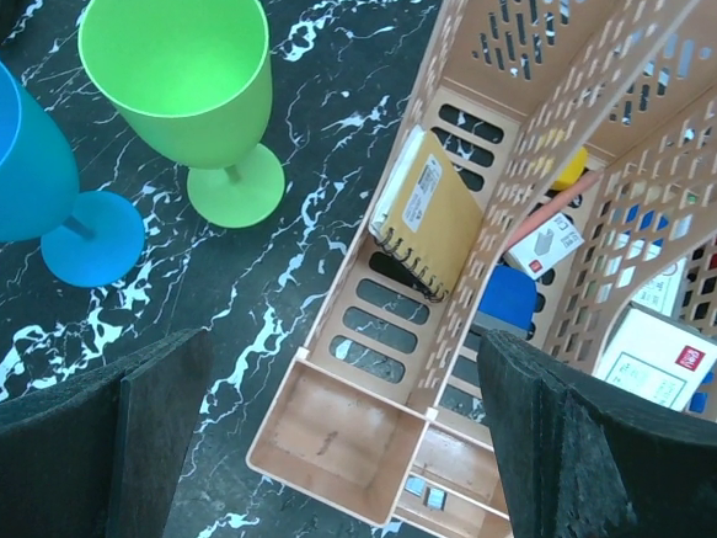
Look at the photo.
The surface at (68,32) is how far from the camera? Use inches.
15.9 in
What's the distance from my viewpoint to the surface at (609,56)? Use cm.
23.7 cm
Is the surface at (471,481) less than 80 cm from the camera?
yes
